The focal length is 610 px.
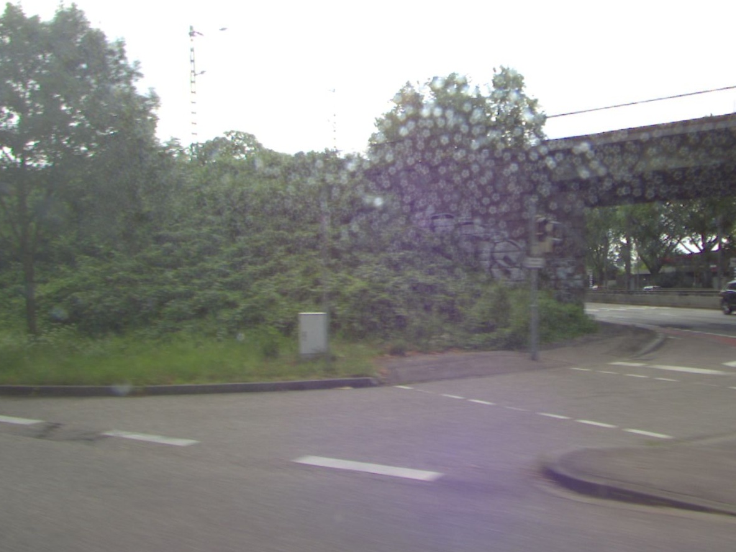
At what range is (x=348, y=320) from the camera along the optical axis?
16.6 m

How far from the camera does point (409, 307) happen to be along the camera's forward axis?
17.4 meters

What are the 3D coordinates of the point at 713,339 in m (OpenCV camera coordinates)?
(10.40, 1.84, 17.40)

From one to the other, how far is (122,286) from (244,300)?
19.4 feet

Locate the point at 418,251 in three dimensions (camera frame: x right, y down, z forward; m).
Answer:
(1.94, -0.89, 22.83)

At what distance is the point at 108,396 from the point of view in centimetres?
1074

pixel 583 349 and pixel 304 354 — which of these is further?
pixel 583 349

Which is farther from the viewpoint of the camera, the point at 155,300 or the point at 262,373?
the point at 155,300

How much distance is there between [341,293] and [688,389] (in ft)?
32.3

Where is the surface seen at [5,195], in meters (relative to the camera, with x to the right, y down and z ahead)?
(-9.67, -2.06, 17.56)

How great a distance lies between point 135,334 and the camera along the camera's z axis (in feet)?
54.4

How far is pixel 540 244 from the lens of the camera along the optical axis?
2226 cm

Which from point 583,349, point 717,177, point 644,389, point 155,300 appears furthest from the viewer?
point 717,177

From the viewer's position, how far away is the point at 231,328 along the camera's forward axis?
1634 centimetres

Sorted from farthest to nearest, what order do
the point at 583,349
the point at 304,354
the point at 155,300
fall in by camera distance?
1. the point at 155,300
2. the point at 583,349
3. the point at 304,354

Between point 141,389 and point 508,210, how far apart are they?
15312 mm

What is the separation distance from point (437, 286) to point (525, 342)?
367 centimetres

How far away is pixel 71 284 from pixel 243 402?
14116 mm

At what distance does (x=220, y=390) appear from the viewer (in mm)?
11120

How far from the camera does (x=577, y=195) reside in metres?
25.7

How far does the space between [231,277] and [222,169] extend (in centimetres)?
1038

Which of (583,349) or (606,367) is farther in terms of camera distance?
(583,349)

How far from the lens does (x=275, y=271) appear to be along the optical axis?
19.5m
